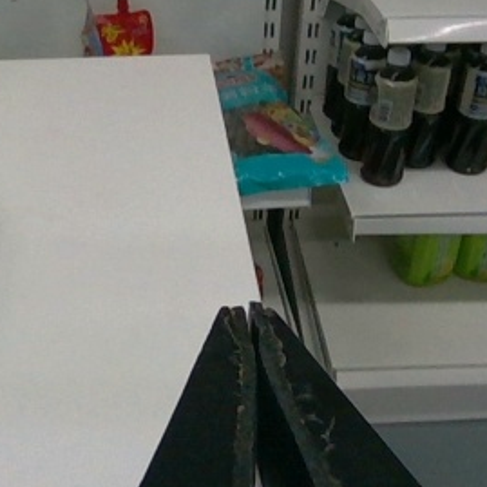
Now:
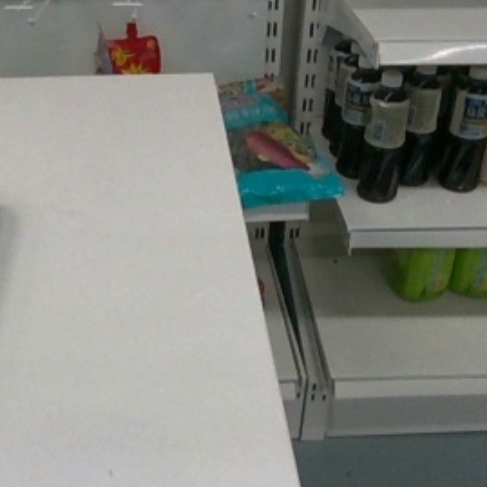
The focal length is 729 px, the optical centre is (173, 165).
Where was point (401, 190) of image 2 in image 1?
[406, 173]
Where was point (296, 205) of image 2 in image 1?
[297, 191]
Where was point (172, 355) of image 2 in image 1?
[164, 390]
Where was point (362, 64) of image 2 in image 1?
[368, 40]
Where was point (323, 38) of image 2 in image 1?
[325, 12]
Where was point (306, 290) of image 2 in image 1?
[307, 275]
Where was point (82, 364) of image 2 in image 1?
[62, 402]
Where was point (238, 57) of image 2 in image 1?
[235, 32]
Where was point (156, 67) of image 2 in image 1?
[149, 44]
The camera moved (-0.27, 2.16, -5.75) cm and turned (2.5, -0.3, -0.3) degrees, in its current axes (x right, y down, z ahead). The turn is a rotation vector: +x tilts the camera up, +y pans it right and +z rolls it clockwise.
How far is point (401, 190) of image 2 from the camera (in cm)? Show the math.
In image 1: (406, 173)
Lens distortion: small
Without the rotation = (406, 173) rotated by (-2.5, 0.3, 0.3) degrees = (410, 206)
Shift in y = 206 - 190 = 16 px
Pixels from centre = 206 - 165 = 41 px
Depth = (focal length * move down - pixels from centre * move ahead) / shift = (729 * 2.16 - 41 * (-5.75)) / 16 = (1574.64 - (-235.75)) / 16 = 1810.39 / 16 = 113.1 cm
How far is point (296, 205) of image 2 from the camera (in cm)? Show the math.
In image 1: (297, 191)
Lens distortion: small
Without the rotation = (297, 191) rotated by (-2.5, 0.3, 0.3) degrees = (301, 224)
Shift in y = 224 - 205 = 19 px
Pixels from centre = 224 - 165 = 59 px
Depth = (focal length * move down - pixels from centre * move ahead) / shift = (729 * 2.16 - 59 * (-5.75)) / 19 = (1574.64 - (-339.25)) / 19 = 1913.89 / 19 = 100.7 cm
